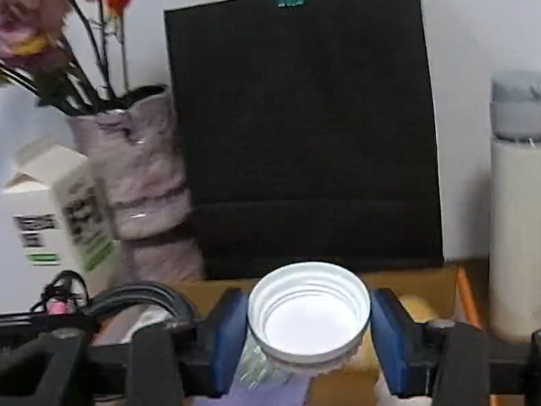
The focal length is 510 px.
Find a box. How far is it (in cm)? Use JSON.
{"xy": [468, 296], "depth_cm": 38.5}
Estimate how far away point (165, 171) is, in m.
0.529
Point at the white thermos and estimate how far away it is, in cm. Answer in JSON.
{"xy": [522, 208], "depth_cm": 38.4}
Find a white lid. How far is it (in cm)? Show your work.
Position in the image: (309, 320)
Edges: (309, 262), (309, 374)
Apparent size = 374 − 262 = 112 px
True size ≈ 2.9 cm
Depth = focal length × true size ÷ apparent size = 510 × 2.9 ÷ 112 = 13.2 cm
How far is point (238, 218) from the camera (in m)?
0.509
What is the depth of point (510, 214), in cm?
39.3
